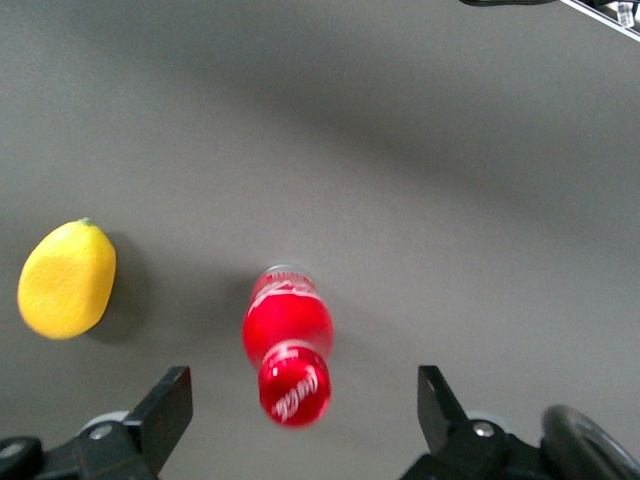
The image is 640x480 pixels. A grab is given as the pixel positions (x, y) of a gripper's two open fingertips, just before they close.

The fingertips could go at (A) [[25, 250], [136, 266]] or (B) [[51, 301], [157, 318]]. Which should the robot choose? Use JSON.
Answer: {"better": "A", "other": "finger_hits_object"}

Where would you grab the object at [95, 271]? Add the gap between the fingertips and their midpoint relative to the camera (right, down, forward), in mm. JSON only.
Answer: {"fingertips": [[13, 274], [140, 284]], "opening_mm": 84, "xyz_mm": [-175, 28, 272]}

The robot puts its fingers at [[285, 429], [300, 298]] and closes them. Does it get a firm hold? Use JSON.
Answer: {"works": true}

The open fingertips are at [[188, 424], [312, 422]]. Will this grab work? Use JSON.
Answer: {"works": false, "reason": "slips"}

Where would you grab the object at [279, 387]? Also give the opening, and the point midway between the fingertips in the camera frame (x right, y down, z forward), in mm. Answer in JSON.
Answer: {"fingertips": [[233, 378], [345, 352]], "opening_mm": 51, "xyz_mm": [-15, 56, 173]}

